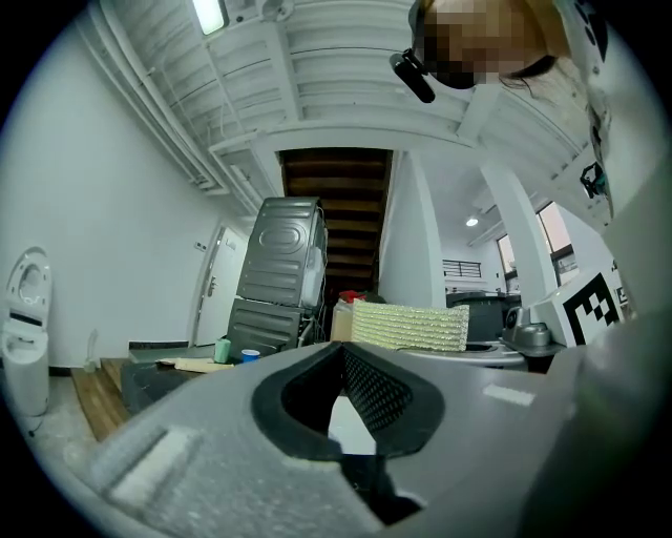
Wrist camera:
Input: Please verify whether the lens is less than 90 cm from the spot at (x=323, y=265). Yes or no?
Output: no
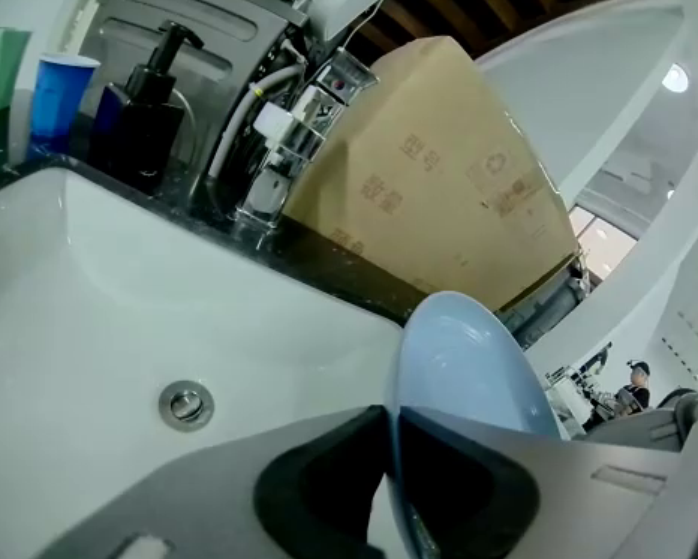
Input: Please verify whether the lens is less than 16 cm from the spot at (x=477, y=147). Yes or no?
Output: no
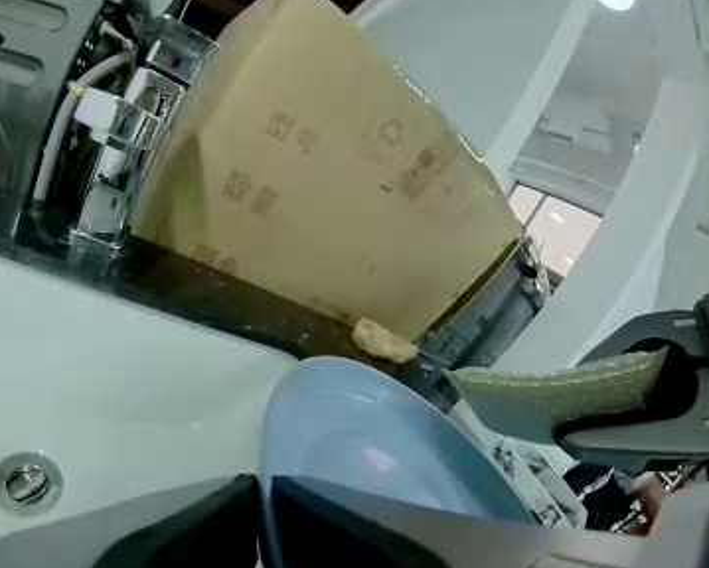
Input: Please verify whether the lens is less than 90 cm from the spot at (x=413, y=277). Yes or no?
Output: yes
